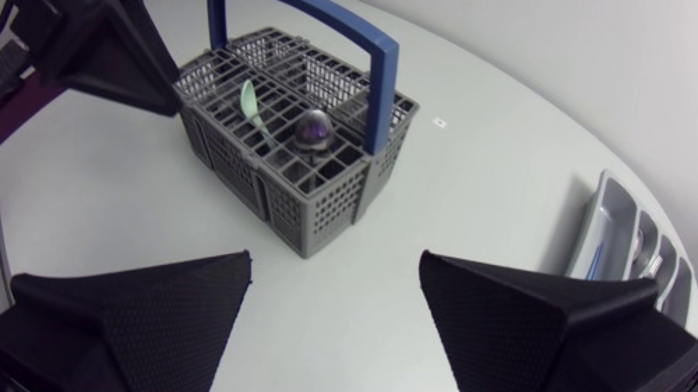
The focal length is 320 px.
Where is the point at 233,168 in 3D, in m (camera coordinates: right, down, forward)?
(-0.109, -0.026, 0.286)

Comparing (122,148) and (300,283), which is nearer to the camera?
(300,283)

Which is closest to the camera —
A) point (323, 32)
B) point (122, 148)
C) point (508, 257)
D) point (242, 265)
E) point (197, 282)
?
point (197, 282)

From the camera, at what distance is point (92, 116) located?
1.273ft

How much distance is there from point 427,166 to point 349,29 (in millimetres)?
252

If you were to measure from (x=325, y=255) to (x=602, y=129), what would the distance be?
60.5 centimetres

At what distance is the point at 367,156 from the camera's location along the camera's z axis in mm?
236

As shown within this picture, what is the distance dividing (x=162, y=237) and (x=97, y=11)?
240 mm

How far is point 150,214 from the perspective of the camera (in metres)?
0.315

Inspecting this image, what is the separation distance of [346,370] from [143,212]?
0.916ft

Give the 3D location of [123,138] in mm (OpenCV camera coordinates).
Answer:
(-325, -78, 369)

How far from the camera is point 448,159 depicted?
1.339 feet

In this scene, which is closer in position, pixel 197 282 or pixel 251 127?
pixel 197 282

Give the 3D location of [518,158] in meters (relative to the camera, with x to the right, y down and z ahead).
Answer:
(0.256, -0.054, 0.429)

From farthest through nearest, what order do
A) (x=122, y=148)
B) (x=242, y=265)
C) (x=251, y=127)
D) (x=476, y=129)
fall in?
(x=476, y=129), (x=122, y=148), (x=251, y=127), (x=242, y=265)

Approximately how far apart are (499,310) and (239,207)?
0.312 m

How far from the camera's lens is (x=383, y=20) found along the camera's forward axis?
62.3 cm

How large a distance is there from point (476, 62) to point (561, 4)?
0.733 ft

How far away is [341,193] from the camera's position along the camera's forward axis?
24.9 cm

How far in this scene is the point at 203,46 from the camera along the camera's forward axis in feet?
1.668

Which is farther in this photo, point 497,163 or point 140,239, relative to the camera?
point 497,163

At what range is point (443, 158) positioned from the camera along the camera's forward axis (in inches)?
16.07

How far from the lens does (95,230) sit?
290 mm
